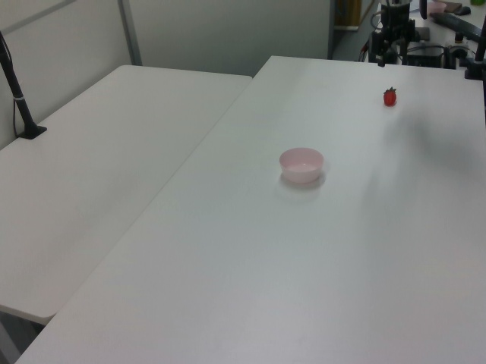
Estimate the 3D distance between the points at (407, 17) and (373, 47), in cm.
11.2
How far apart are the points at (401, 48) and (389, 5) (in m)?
0.162
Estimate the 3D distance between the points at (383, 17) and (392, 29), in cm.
4.6
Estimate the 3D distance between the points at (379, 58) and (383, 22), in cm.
9.9
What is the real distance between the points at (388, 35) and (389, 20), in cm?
4.0
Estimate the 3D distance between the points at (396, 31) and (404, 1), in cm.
9.6
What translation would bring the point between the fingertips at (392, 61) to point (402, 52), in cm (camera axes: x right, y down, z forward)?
3.4, -2.7, 0.9
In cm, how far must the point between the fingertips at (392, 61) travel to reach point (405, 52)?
4.5
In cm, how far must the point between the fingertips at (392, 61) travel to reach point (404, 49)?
4.8
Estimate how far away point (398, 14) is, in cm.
122.7
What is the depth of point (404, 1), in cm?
120.2
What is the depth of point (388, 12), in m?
1.234
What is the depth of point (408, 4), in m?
1.240
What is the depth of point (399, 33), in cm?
129.0
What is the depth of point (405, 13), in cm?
123.0
